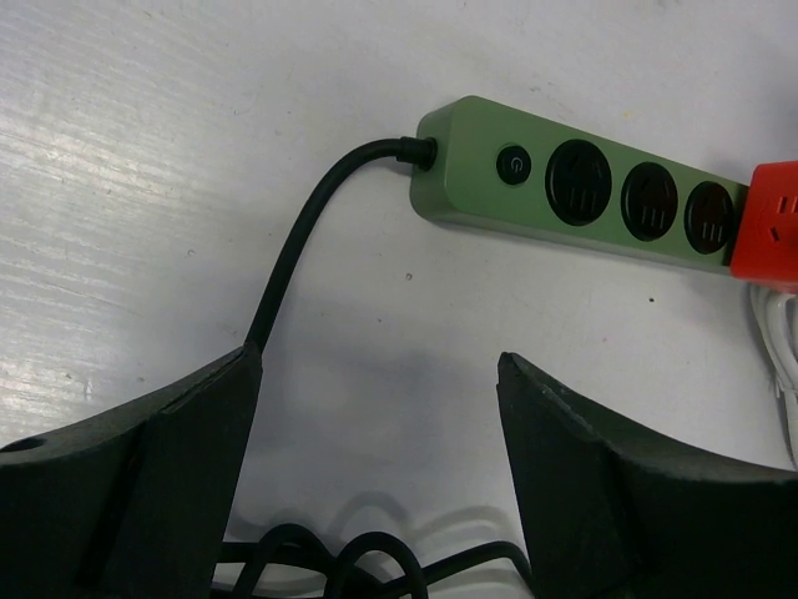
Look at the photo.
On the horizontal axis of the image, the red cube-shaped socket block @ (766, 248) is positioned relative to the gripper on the right.
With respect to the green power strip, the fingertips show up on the left side of the frame.
